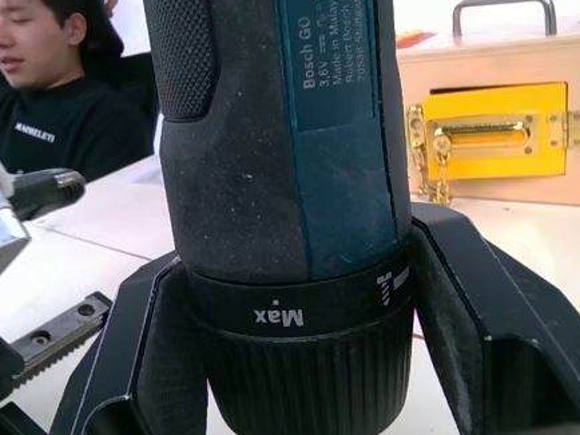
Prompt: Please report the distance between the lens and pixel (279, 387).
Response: Roughly 8.0 cm

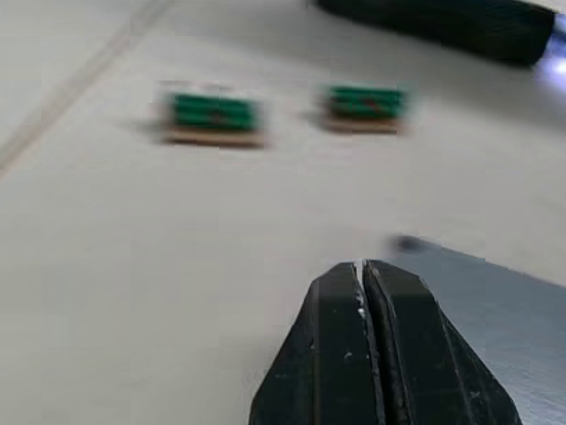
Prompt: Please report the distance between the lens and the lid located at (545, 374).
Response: Roughly 14.5 cm

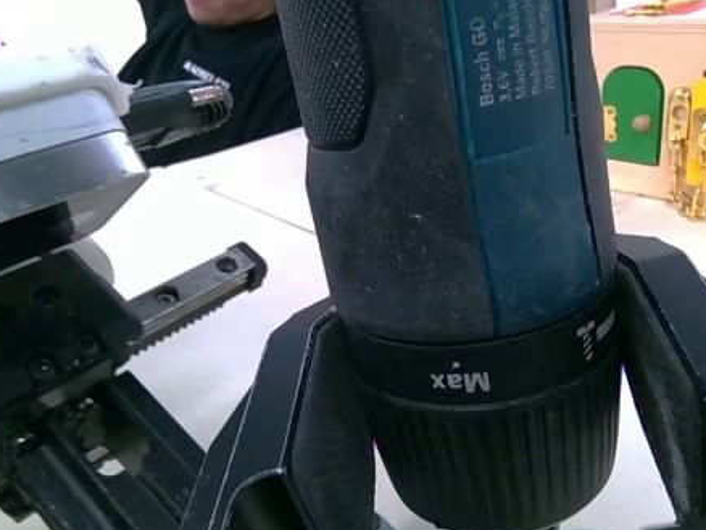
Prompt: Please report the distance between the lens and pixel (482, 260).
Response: Roughly 6.9 cm

